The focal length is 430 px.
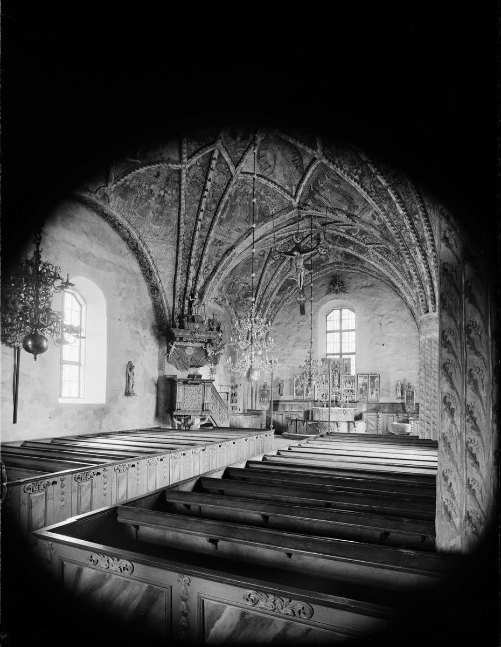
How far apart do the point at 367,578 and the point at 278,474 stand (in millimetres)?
2877

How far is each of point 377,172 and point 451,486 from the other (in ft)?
28.5

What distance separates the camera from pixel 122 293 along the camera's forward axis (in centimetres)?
1259

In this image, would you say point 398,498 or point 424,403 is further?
point 424,403

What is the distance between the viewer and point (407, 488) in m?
4.94

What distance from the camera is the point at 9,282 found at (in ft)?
26.3

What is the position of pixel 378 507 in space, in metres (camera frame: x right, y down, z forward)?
(1.24, 1.78, 4.21)

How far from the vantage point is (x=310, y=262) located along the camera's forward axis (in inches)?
755

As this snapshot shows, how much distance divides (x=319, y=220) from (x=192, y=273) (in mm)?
4732

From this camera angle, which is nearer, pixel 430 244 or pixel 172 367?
pixel 430 244

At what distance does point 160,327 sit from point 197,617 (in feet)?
38.4

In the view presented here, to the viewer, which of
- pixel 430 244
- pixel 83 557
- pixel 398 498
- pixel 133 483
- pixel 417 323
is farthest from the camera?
pixel 417 323

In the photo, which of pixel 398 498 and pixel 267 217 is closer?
pixel 398 498

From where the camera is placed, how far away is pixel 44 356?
9828 millimetres

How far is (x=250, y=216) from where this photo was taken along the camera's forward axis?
1401cm

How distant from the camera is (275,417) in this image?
20516 millimetres

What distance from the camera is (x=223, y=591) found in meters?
2.50

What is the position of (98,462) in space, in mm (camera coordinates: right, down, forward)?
(-2198, 2011, 6297)

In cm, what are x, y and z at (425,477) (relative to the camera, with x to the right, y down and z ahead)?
(229, 201, 566)

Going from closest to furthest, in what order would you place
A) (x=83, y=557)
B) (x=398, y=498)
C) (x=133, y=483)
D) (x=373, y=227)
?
1. (x=83, y=557)
2. (x=398, y=498)
3. (x=133, y=483)
4. (x=373, y=227)

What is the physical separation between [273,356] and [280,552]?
1796 cm

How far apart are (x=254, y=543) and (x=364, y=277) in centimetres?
1814

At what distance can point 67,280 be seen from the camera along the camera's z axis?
27.6ft
